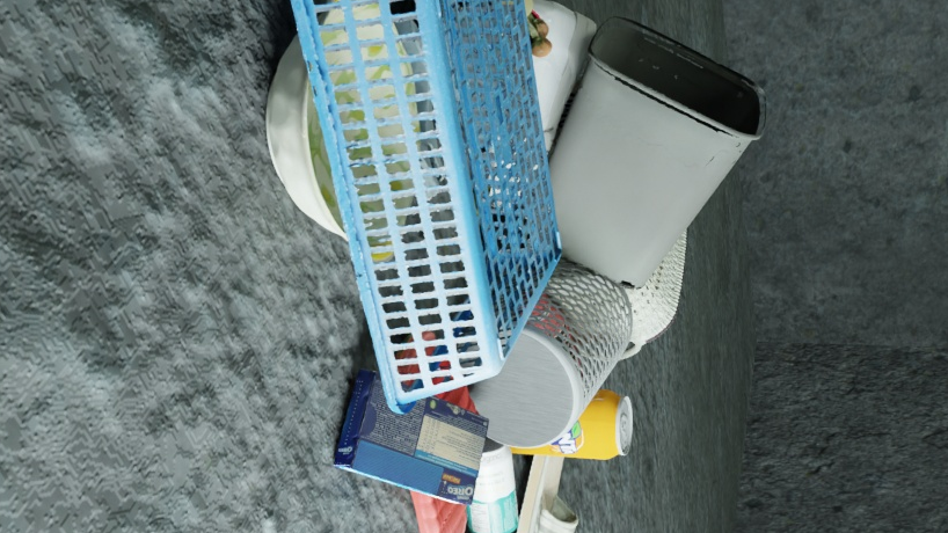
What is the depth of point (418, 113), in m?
0.963
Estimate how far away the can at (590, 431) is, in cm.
123.4
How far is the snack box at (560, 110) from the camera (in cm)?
126.9
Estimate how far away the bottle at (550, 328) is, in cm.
130.3
